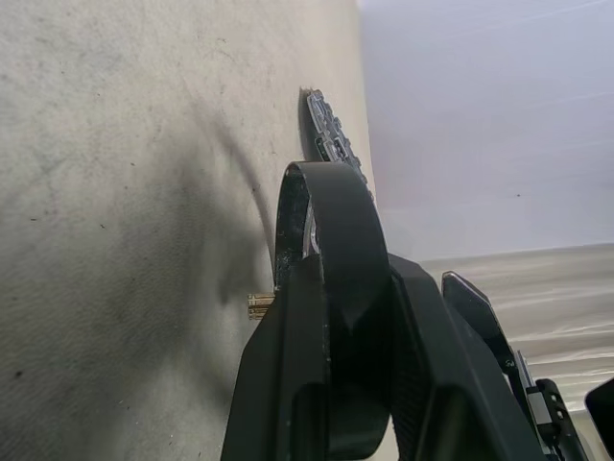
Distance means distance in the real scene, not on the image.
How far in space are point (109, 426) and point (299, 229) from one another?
0.288ft

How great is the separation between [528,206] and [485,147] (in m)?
0.176

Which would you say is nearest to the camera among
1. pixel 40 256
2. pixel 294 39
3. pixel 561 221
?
pixel 40 256

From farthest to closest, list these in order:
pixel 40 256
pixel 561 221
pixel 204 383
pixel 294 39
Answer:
pixel 561 221
pixel 294 39
pixel 204 383
pixel 40 256

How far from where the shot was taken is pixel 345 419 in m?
0.072

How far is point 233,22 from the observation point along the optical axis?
144mm

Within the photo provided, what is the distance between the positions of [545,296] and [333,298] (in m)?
1.061

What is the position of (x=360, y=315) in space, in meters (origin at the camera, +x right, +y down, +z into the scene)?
(0.010, 0.015, 0.070)

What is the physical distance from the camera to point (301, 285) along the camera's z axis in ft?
0.248

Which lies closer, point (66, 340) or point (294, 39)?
point (66, 340)

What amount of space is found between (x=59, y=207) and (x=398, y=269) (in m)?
0.063

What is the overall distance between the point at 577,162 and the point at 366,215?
3.128 ft

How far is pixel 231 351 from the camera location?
111mm

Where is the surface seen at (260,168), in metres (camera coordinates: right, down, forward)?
(-0.019, -0.026, 0.152)

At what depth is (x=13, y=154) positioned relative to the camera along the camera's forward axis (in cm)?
5.6

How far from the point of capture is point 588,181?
83.4 cm

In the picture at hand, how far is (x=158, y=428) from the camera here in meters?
0.077

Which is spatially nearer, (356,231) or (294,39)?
(356,231)

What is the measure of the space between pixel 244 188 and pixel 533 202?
912 mm

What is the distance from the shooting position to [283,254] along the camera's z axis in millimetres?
148

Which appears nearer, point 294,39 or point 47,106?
point 47,106

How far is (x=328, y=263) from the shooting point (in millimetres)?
73

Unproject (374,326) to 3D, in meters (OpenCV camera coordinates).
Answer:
(0.013, 0.017, 0.070)
